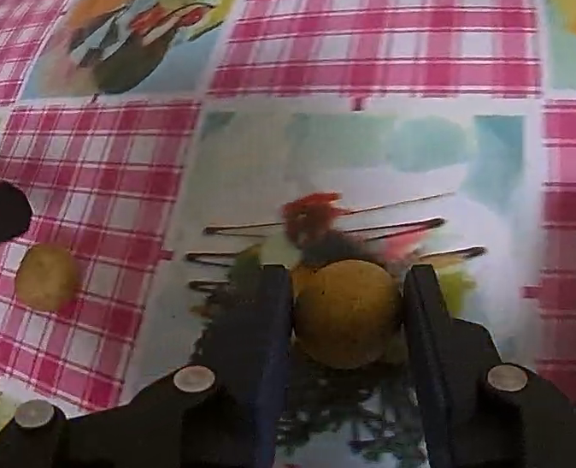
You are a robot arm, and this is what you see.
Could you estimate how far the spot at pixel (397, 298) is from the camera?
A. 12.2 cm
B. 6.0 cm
A. 12.2 cm

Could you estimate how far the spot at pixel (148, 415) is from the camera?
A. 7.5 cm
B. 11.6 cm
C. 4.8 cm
A. 7.5 cm

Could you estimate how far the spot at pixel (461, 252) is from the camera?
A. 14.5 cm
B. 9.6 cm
A. 14.5 cm

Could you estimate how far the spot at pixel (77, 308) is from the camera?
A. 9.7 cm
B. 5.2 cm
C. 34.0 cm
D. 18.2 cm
D. 18.2 cm

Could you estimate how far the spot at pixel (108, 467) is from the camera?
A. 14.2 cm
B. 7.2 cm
B. 7.2 cm

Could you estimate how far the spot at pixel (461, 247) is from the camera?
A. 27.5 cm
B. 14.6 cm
B. 14.6 cm

